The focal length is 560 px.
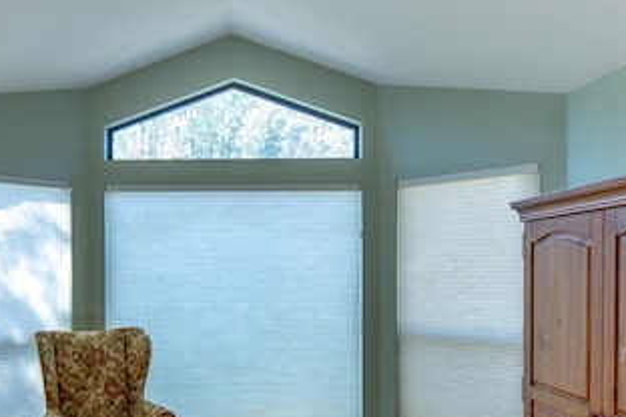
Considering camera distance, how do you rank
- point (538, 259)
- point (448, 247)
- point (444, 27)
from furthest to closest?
point (448, 247)
point (444, 27)
point (538, 259)

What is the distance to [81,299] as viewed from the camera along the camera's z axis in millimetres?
3490

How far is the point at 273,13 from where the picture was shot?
337cm

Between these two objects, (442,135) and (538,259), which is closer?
(538,259)

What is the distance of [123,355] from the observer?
324cm

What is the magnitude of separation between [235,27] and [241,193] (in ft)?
3.49

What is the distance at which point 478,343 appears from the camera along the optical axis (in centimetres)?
345

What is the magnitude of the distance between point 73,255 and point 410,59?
7.87 ft

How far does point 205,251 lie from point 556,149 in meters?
2.22

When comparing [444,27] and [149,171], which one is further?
[149,171]

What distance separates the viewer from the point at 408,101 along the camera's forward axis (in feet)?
12.7

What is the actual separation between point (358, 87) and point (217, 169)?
1.08m

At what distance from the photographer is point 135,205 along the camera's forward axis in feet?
12.0

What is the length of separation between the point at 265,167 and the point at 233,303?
94 centimetres

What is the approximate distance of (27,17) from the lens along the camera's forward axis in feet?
8.52

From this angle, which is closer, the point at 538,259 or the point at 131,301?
the point at 538,259

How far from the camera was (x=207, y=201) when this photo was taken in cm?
373

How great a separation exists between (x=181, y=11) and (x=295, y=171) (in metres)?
1.23

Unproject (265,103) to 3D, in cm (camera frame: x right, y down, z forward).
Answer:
(-35, -71, 397)

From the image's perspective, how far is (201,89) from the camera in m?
3.87

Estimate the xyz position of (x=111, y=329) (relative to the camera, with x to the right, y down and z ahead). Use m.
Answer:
(-1.31, 0.78, 3.39)

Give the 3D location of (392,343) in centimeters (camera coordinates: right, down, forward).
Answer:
(50, 91, 372)

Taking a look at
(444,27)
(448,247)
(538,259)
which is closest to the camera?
(538,259)
